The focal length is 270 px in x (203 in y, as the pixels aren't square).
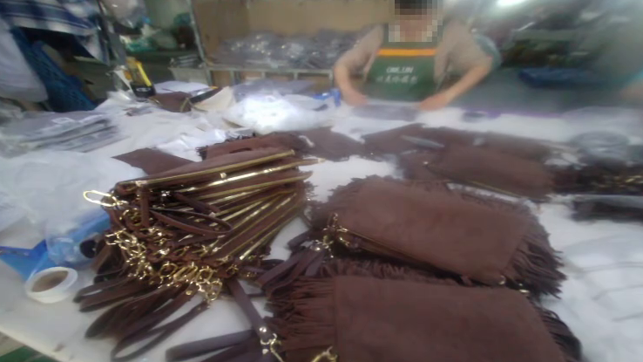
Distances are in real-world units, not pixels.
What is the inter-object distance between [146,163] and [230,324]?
728 mm

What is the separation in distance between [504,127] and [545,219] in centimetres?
70.9

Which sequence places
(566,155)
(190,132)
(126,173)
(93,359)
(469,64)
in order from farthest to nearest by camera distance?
(469,64)
(190,132)
(566,155)
(126,173)
(93,359)

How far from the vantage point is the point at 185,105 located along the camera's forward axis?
4.359 ft

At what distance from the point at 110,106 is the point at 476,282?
74.97 inches

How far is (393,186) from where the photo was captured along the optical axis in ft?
1.956

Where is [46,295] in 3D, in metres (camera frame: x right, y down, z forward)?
(-0.495, 0.269, 0.401)

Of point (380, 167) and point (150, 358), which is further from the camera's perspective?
point (380, 167)

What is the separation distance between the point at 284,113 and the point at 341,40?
159.3 cm

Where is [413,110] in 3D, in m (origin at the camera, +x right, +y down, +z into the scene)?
(0.422, -0.426, 1.430)

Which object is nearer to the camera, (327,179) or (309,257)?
(309,257)

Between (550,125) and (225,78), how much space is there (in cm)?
211.9

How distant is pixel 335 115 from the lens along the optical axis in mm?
1294

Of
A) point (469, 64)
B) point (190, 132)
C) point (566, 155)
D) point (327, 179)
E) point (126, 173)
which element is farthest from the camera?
point (469, 64)

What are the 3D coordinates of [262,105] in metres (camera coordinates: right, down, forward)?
(-0.232, -0.375, 1.100)

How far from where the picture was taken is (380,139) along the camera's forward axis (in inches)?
43.17

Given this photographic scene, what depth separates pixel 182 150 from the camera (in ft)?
3.258

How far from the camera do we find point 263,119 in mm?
1064

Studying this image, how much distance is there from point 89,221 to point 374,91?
1.471m

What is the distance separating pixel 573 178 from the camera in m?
0.871

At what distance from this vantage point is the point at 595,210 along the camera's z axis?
73.8cm

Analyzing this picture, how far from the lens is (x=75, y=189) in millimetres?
485

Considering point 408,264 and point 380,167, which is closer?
point 408,264
